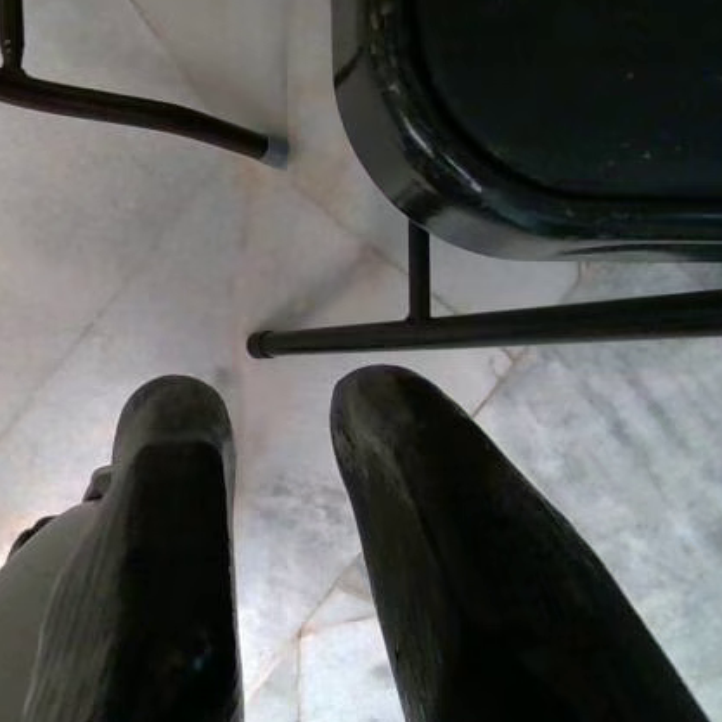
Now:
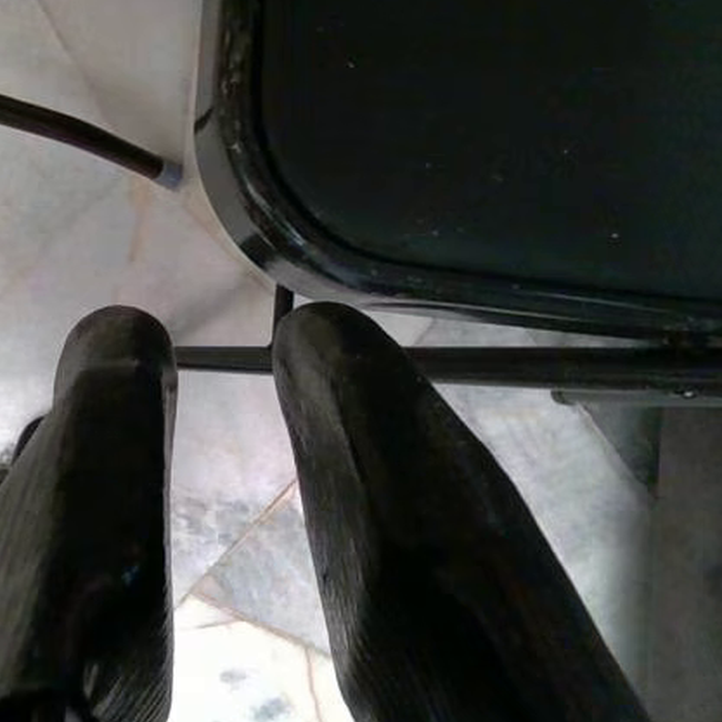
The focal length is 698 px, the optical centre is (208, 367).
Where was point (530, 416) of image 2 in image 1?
[705, 371]
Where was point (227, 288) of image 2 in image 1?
[347, 264]
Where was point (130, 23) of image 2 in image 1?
[221, 0]
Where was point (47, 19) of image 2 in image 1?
[136, 10]
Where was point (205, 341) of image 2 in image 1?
[328, 322]
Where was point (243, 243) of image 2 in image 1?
[398, 197]
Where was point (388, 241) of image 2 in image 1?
[583, 174]
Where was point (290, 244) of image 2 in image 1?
[462, 192]
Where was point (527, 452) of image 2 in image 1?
[703, 412]
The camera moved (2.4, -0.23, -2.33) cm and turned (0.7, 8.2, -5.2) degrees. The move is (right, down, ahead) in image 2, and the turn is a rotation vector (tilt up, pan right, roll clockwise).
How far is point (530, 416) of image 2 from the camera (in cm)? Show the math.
Same point in image 1: (705, 371)
Lens distortion: small
With the camera's turn undone = (705, 371) rotated by (-0.7, -8.2, 5.2) degrees = (565, 416)
Parallax in x = 565 - 530 = 35 px
Pixels from centre = 565 - 208 = 357 px
Depth = (focal length · move right - pixels from centre · move ahead) / parallax = (698 · 2.4 - 357 · (-2.33)) / 35 = (1675.2 - (-831.81)) / 35 = 2507.01 / 35 = 71.6 cm
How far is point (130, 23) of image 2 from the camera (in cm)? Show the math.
Same point in image 1: (221, 0)
Lens distortion: small
With the camera's turn undone = (221, 0) rotated by (-0.7, -8.2, 5.2) degrees = (154, 7)
Parallax in x = 154 - 130 = 24 px
Pixels from centre = 154 - 208 = -54 px
Depth = (focal length · move right - pixels from centre · move ahead) / parallax = (698 · 2.4 - (-54) · (-2.33)) / 24 = (1675.2 - 125.82) / 24 = 1549.38 / 24 = 64.6 cm
